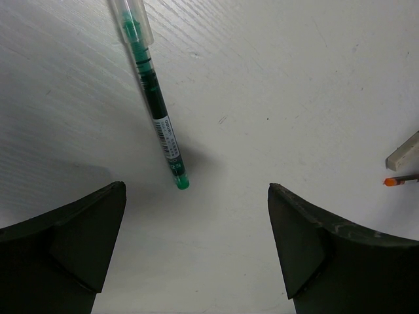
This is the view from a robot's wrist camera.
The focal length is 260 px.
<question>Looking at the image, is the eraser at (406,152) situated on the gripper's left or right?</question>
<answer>Right for the eraser at (406,152).</answer>
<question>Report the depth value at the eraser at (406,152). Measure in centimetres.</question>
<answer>Maybe 29.3 centimeters.</answer>
